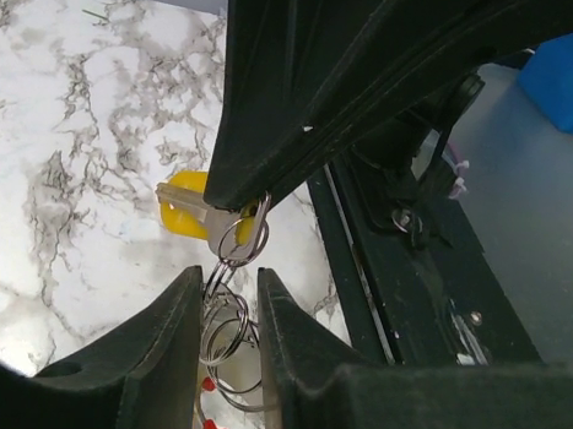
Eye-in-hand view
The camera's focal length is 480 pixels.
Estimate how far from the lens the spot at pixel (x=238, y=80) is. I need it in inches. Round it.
6

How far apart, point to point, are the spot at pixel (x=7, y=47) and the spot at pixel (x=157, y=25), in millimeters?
171

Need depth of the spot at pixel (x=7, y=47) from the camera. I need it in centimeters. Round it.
42

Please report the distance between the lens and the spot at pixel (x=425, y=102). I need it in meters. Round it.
0.40

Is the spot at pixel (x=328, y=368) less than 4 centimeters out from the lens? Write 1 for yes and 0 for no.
0

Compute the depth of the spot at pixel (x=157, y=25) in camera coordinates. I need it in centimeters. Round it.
53

